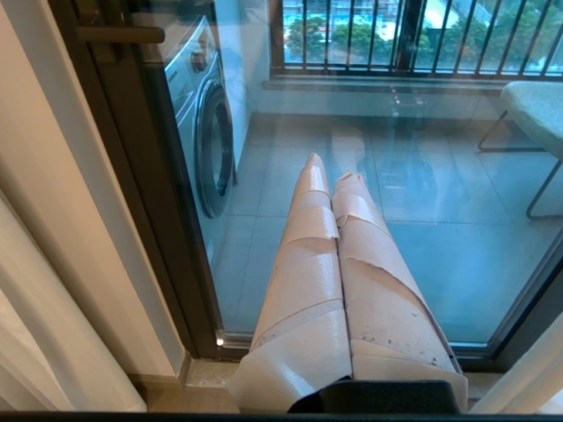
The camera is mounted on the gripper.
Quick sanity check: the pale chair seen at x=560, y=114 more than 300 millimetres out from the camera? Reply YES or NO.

YES

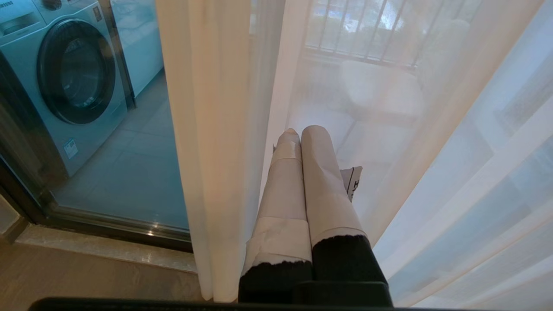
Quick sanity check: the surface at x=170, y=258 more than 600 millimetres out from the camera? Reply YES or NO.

YES

